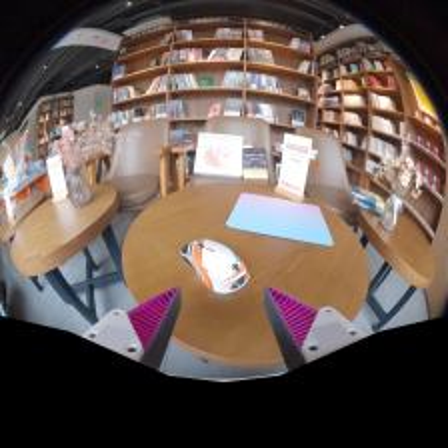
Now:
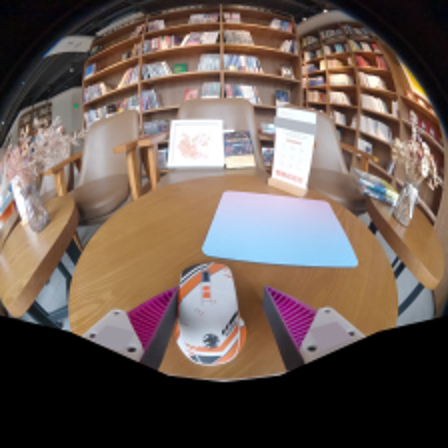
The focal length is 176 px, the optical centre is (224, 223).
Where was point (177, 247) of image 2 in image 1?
[208, 221]
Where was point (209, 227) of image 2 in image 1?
[230, 212]
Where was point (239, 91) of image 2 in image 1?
[258, 108]
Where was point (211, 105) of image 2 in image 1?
[233, 122]
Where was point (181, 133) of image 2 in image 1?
[206, 144]
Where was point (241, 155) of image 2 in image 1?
[256, 168]
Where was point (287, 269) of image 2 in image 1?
[279, 239]
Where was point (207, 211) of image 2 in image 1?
[229, 203]
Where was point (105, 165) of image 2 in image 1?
[135, 164]
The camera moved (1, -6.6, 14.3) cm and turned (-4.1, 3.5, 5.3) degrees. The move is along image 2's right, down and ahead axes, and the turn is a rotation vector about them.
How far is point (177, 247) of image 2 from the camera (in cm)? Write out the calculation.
In image 1: (208, 221)
Lens distortion: small
With the camera's turn undone = (208, 221) rotated by (4.1, -3.5, -5.3) degrees = (196, 210)
Parallax in y = 210 - 247 = -37 px
Pixels from centre = 210 - 223 = -13 px
Depth = (focal length × move down - pixels from centre × move ahead) / parallax = (176 × (-6.6) - (-13) × 14.3) / (-37) = (-1161.6 - (-185.9)) / (-37) = -975.7 / (-37) = 26.4 cm
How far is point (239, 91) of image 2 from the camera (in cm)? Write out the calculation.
In image 1: (258, 108)
Lens distortion: too large to triangulate
Estimated depth ≈ 138.7 cm
